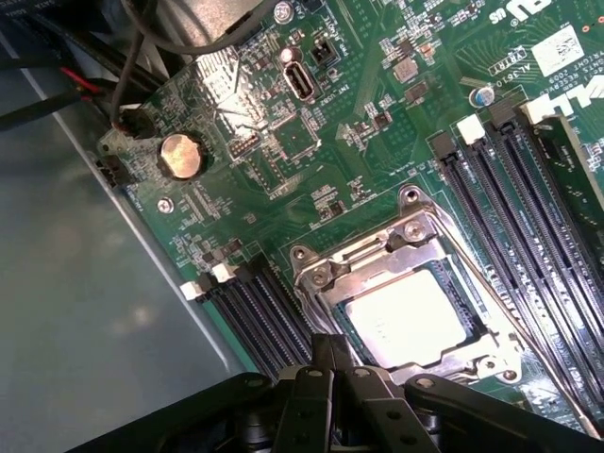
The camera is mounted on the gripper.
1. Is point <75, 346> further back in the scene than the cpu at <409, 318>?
no
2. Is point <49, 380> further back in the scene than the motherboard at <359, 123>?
no
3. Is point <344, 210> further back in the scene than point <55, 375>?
yes
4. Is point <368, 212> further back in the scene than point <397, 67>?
yes
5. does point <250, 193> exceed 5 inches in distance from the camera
yes
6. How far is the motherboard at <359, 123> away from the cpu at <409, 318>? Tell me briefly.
Roughly 3.4 inches in a straight line.
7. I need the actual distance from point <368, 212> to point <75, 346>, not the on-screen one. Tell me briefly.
About 4.9 inches.
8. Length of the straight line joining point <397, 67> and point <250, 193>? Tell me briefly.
Approximately 3.2 inches.
